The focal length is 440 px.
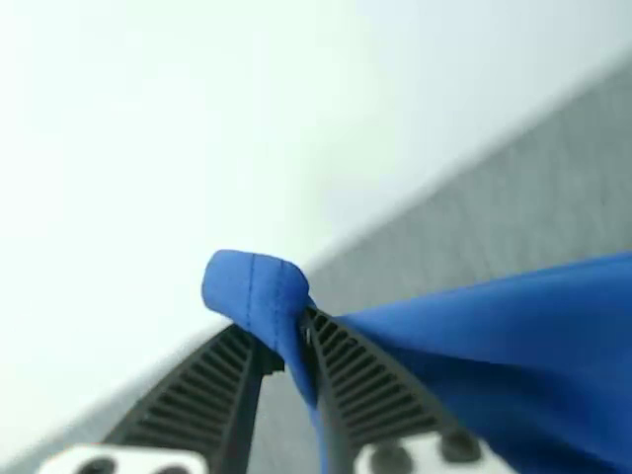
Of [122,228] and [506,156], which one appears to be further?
[506,156]

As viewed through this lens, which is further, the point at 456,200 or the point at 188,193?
the point at 456,200

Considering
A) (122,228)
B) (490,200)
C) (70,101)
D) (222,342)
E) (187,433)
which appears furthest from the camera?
(490,200)

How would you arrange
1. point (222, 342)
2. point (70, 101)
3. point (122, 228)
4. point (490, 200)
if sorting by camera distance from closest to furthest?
point (222, 342)
point (70, 101)
point (122, 228)
point (490, 200)

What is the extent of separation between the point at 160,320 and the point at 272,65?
13.10 inches

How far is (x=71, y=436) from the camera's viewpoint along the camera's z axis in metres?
0.551

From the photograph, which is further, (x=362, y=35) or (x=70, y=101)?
(x=362, y=35)

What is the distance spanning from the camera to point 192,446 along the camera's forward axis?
80 millimetres

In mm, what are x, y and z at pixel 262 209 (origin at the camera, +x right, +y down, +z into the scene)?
(-64, -34, 540)

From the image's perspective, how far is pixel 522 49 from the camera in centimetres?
57.4

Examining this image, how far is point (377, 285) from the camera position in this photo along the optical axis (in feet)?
1.721

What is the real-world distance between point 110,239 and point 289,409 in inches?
10.35

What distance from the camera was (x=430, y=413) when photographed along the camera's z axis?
0.084 m

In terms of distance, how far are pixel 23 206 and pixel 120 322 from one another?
0.177 meters

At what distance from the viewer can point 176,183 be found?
1.578 feet

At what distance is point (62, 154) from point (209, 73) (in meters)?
0.159

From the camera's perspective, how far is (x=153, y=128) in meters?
0.445

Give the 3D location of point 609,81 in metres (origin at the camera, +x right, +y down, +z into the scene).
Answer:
(0.398, -0.211, 0.601)

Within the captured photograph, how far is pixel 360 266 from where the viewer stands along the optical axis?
0.553 metres

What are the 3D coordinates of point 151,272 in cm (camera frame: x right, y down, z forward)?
(-19.0, 4.0, 52.1)

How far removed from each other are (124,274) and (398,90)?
38.5cm

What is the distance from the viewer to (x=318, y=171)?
547mm

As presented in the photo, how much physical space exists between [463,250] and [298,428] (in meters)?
0.264
